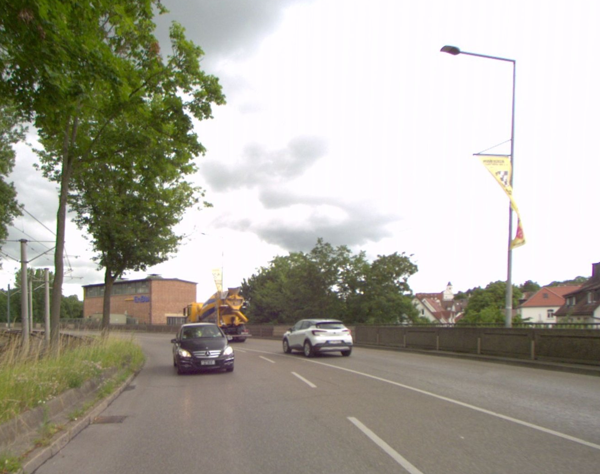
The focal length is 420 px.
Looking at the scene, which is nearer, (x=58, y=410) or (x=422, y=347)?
(x=58, y=410)

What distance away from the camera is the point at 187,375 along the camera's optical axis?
12.3 metres

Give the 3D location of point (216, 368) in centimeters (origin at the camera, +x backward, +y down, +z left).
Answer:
(-1217, 396, 254)

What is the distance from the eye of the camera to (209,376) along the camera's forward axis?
12159 millimetres

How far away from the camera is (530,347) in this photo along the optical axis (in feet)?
42.1

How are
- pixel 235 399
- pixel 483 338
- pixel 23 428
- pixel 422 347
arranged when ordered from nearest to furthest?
pixel 23 428 < pixel 235 399 < pixel 483 338 < pixel 422 347

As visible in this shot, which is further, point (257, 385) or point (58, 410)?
point (257, 385)

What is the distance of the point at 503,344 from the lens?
13793 millimetres

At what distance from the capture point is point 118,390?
8347 millimetres

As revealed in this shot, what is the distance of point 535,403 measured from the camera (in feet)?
26.9

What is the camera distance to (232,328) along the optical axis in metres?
27.1

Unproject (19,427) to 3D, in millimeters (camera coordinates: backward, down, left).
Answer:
(-4449, 2348, 3561)

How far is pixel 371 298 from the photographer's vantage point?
3666cm

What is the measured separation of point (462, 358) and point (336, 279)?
71.0ft

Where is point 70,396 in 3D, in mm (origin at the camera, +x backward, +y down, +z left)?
(-6555, 2771, 4108)

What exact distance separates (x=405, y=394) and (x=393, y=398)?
0.44m

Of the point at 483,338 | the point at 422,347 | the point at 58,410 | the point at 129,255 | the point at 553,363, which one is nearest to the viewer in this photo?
the point at 58,410

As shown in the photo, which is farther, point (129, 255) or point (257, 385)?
point (129, 255)

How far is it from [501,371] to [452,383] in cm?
275

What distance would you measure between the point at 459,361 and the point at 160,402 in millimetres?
10540

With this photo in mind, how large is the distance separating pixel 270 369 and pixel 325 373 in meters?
2.44

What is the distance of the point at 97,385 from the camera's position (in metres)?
8.31

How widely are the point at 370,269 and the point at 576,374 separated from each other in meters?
24.3
